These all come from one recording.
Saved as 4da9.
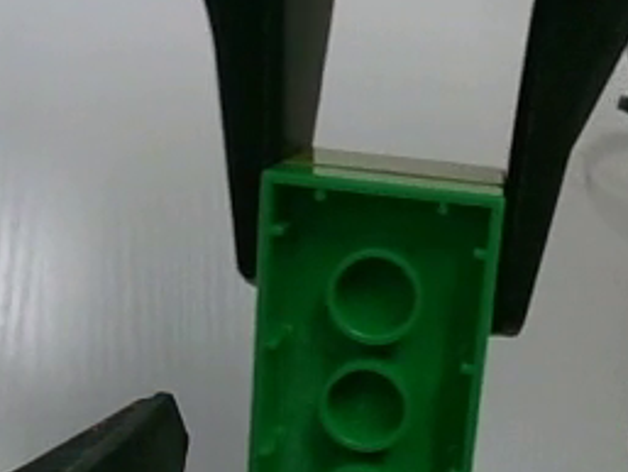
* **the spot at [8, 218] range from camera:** 38cm.
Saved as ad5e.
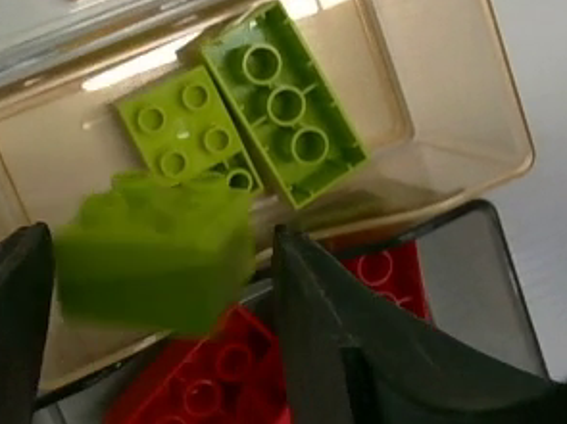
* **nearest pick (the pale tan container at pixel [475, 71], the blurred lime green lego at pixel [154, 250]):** The blurred lime green lego.
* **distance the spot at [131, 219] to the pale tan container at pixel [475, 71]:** 13cm.
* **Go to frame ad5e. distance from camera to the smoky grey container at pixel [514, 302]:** 24cm.
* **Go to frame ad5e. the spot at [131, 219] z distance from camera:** 15cm.
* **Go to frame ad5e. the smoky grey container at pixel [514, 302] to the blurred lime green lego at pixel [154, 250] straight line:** 14cm.
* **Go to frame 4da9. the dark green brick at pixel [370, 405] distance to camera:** 14cm.
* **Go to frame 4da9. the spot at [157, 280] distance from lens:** 38cm.
